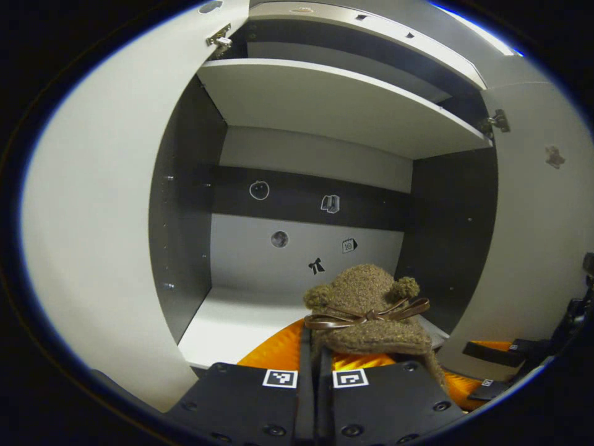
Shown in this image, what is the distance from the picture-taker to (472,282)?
0.785ft

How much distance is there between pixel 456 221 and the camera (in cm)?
31.0

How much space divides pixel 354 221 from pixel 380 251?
0.410 ft

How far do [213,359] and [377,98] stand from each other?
1.659 ft

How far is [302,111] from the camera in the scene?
0.314 m

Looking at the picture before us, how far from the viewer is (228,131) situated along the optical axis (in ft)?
1.356

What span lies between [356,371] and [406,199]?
1.739 ft

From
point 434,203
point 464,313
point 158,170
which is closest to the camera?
point 158,170

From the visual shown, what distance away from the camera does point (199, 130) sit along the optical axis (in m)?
0.260

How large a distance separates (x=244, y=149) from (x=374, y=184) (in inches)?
13.20

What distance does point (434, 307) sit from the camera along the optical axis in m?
0.325

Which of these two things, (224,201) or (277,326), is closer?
(277,326)

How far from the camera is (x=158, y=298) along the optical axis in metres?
0.167

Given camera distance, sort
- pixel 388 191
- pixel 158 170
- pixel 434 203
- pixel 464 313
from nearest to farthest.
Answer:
pixel 158 170 → pixel 464 313 → pixel 434 203 → pixel 388 191

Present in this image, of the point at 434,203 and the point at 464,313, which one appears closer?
the point at 464,313

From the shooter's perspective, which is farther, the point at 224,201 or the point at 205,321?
the point at 224,201

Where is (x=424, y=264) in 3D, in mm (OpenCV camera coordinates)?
(304, 113, 396)

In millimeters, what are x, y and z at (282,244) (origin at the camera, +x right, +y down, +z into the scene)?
(-35, 59, 463)

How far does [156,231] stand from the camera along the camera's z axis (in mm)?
184

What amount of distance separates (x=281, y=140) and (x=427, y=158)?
0.378 metres

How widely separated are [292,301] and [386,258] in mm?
287

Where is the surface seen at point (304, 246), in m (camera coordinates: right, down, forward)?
(0.018, 0.065, 0.470)

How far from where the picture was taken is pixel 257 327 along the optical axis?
0.320 meters
